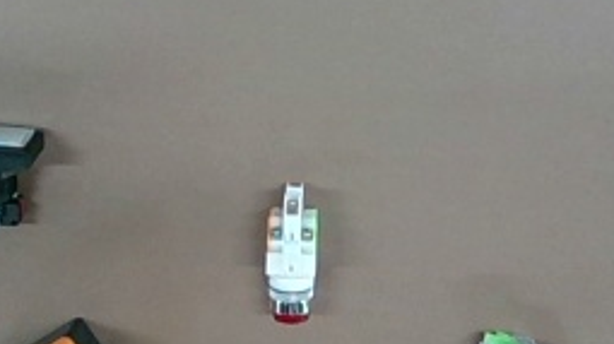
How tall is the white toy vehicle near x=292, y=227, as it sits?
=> Roughly 3.6 cm.
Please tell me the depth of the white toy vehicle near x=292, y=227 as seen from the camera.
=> Roughly 56.4 cm.
